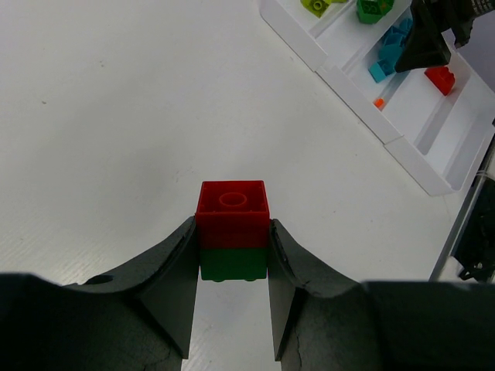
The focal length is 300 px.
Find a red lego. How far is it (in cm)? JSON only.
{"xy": [233, 212], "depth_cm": 12.9}
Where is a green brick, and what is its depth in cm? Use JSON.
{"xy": [222, 264], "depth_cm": 14.1}
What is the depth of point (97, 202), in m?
0.333
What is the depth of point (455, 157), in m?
0.555
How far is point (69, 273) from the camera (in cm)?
30.8
